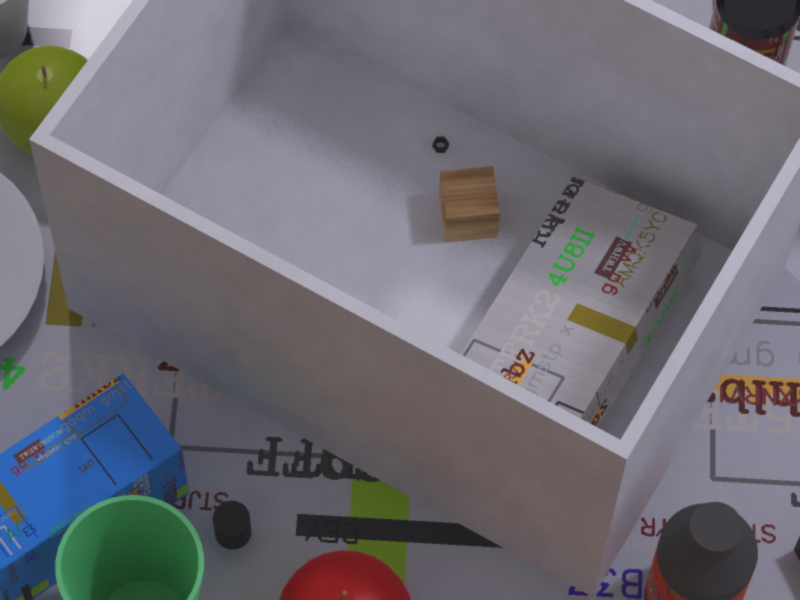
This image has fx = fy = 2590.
Q1. Let me know whether the bottle seen at [703, 555] is farther from the camera than 2.2 m.
A1. no

Q2. Estimate the real-world distance between the spot at [548, 9] and the block seen at [469, 204].
A2. 0.15 m

Q3. Where along the depth axis is the block seen at [469, 204], counting from the camera?
A3. 1.65 m

Q4. Please give distance of the bottle seen at [703, 555] from the box seen at [586, 299].
A4. 0.21 m

Q5. Please estimate how far the spot at [718, 87] lies from the cylinder seen at [232, 525].
A5. 0.39 m

Q6. depth of the box seen at [586, 299]
A6. 1.61 m

